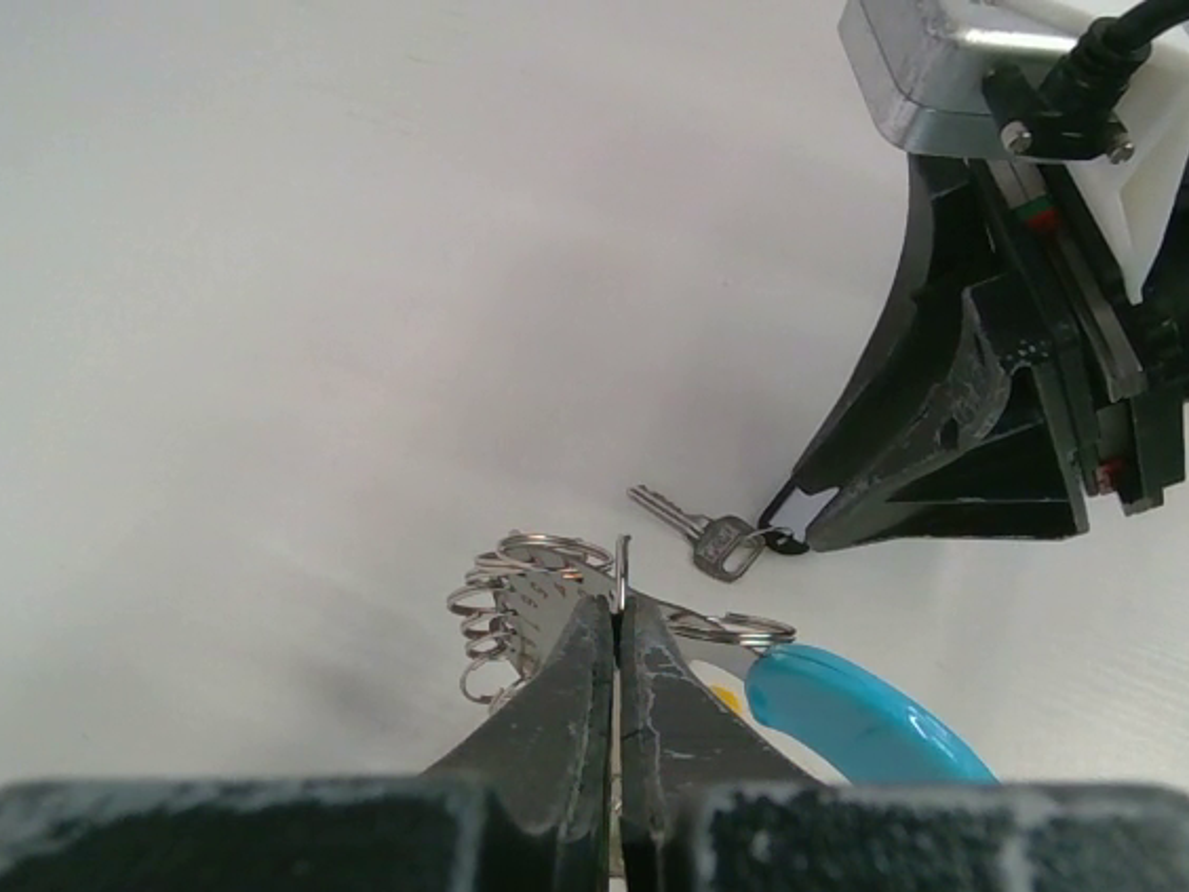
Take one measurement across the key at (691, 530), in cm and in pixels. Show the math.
Actual size ~ 4.9 cm
Edges: (633, 501), (753, 561)
Apparent size = sqrt((753 - 633)**2 + (561 - 501)**2) = 134 px
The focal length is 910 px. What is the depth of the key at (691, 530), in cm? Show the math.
Distance from the camera = focal length * actual size / apparent size = 910 * 4.9 / 134 = 33.3 cm
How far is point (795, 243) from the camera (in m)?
0.409
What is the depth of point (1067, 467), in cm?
22.7
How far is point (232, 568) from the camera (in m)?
0.317
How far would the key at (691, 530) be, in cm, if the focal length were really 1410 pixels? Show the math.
Distance from the camera = focal length * actual size / apparent size = 1410 * 4.9 / 134 = 51.6 cm
